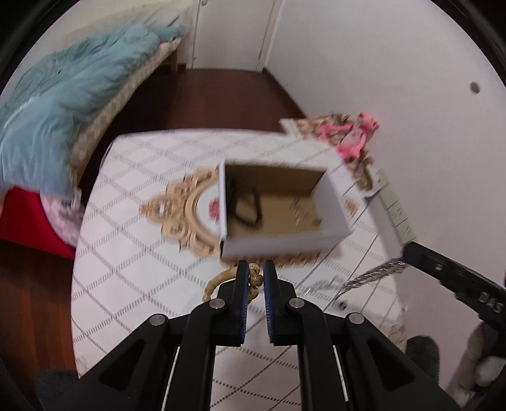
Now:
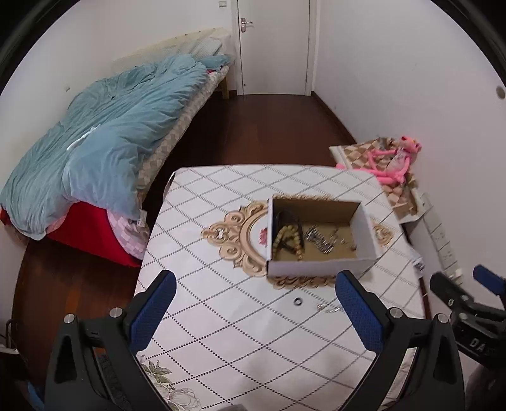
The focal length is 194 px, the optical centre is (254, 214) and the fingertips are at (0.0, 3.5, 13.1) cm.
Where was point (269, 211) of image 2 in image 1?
[220, 179]
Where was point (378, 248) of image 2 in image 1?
[347, 221]
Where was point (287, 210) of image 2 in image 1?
[241, 176]
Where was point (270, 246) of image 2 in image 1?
[224, 220]
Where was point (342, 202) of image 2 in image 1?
[303, 170]
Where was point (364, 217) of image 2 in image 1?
[330, 187]
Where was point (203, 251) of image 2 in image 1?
[142, 231]
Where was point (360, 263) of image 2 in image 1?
[328, 238]
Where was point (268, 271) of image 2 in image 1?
[222, 251]
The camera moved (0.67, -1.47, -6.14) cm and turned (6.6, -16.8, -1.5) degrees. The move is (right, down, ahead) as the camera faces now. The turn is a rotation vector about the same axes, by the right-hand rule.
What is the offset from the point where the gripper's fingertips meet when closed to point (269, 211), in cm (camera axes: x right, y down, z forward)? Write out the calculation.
Same point in image 1: (220, 179)
Lens distortion: small
With the camera's turn undone = (220, 179) rotated by (-6.6, 16.8, 1.5) degrees = (278, 202)
Disparity in x = 278 − 269 = 9 px, too small to triangulate
Depth ≈ 31.7 cm
Right of the camera = (x − centre x) × depth ÷ focal length = (269 − 254) × 31.7 ÷ 194 = 2.5 cm
Down from the camera = (y − centre y) × depth ÷ focal length = (211 − 214) × 31.7 ÷ 194 = -0.5 cm
From the fingertips = (right, down, depth) − fingertips = (2.5, -0.5, 31.7) − (0.0, 3.5, 13.1) = (2.5, -4.0, 18.6) cm
Would closing now pinch that exact spot? no
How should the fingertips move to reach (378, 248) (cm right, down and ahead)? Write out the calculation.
Same point in image 1: (347, 221)
Lens distortion: too large to triangulate
Depth ≈ 26.5 cm
Right of the camera ≈ 20.1 cm
Down from the camera ≈ 5.5 cm
From the fingertips = (right, down, depth) − fingertips = (20.1, 5.5, 26.5) − (0.0, 3.5, 13.1) = (20.1, 2.0, 13.4) cm
Would closing now pinch that exact spot? no
